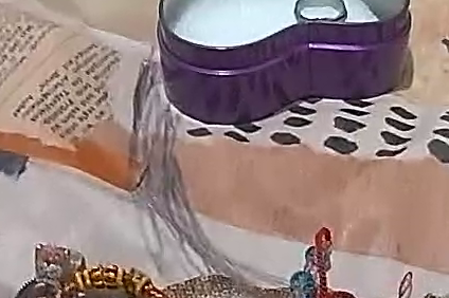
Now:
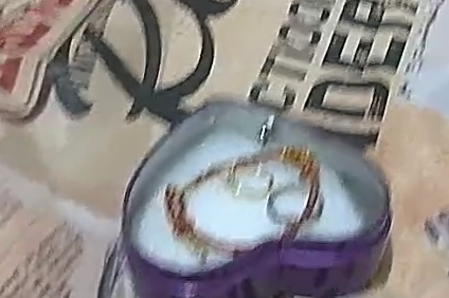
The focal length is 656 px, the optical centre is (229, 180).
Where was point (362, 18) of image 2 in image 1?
out of view
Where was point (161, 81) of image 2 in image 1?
out of view
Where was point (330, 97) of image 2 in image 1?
out of view
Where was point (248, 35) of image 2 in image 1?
out of view
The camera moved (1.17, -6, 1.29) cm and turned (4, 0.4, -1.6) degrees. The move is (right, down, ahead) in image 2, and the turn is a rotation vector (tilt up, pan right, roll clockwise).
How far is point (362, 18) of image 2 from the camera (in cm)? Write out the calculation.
Match in image 1: out of view, so can't triangulate
Depth by eye ≈ 35.3 cm
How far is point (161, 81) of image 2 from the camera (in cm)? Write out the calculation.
Match in image 1: out of view, so can't triangulate
Depth by eye ≈ 34.2 cm
